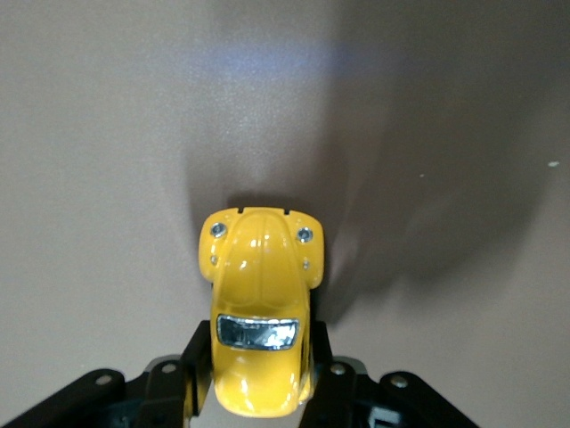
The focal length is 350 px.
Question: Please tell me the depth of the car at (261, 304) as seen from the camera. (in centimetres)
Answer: ~12.1 cm.

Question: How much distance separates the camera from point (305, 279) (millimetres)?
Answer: ~131 mm.

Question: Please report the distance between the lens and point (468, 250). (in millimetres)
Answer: ~142 mm.

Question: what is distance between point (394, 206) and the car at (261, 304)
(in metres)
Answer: ~0.065 m.

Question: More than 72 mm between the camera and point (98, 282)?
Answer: Yep.

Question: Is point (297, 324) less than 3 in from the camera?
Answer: Nope.

